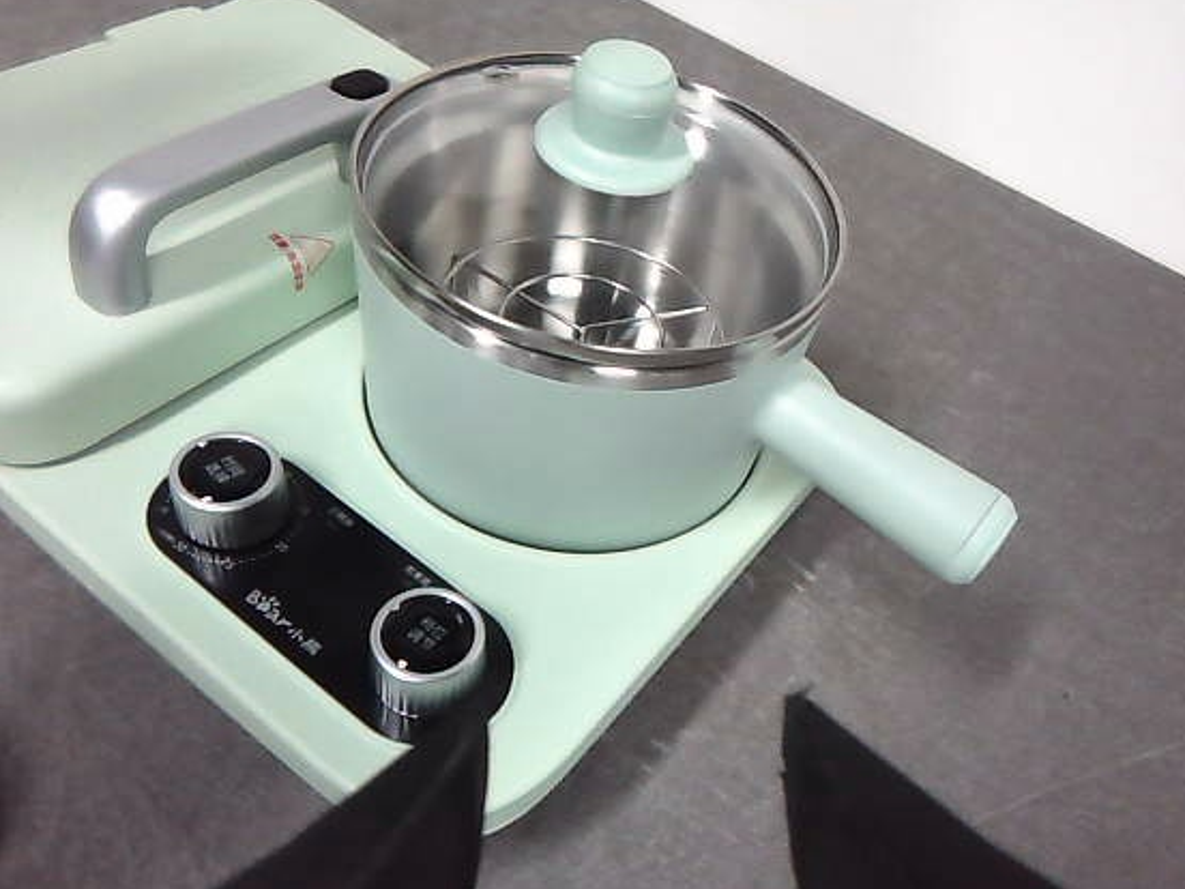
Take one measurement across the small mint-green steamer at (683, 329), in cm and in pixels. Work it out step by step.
True span ≈ 15.8 cm
Edges: (666, 538), (703, 86)
Apparent span = √((703 − 666)² + (538 − 86)²) = 454 px
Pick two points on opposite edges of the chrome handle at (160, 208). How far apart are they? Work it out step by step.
True span ≈ 10.7 cm
Edges: (73, 280), (311, 86)
Apparent span = √((311 − 73)² + (280 − 86)²) = 307 px
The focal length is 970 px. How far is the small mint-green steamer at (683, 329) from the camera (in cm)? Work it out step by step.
Distance from the camera = focal length × true span ÷ apparent span = 970 × 15.8 ÷ 454 = 33.8 cm
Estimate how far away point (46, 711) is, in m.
0.321
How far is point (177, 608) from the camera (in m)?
0.291
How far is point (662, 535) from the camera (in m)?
0.337
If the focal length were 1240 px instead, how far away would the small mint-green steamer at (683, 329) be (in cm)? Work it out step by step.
Distance from the camera = focal length × true span ÷ apparent span = 1240 × 15.8 ÷ 454 = 43.2 cm
